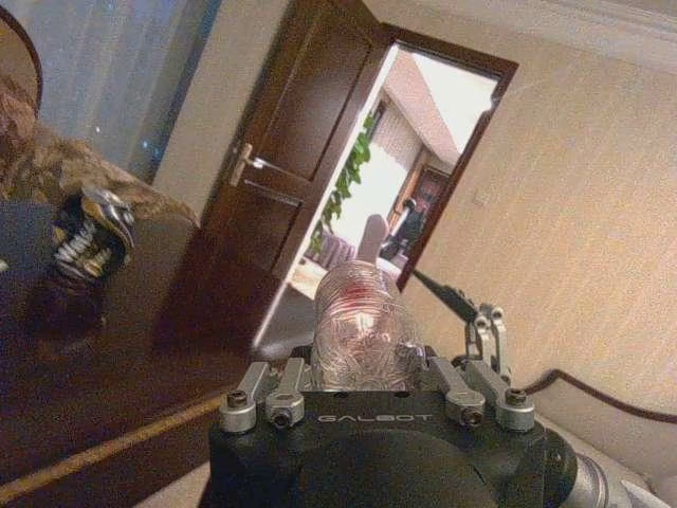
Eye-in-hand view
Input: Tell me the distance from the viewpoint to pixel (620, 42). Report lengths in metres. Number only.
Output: 2.10
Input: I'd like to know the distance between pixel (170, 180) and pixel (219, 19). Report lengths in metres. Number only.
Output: 0.96
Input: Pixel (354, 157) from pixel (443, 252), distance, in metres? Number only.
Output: 1.09
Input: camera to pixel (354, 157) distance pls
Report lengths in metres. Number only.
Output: 3.17
